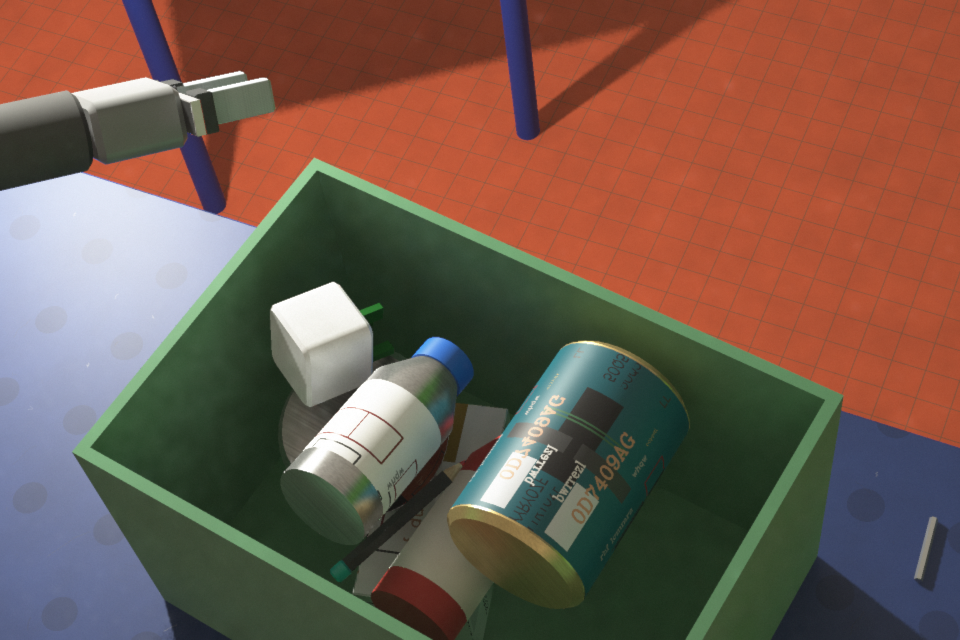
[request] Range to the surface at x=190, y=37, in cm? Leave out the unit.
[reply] 210.9
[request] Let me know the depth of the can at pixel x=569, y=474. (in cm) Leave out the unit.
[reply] 74.9
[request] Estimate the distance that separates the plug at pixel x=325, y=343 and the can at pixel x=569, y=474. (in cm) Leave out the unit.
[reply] 14.6
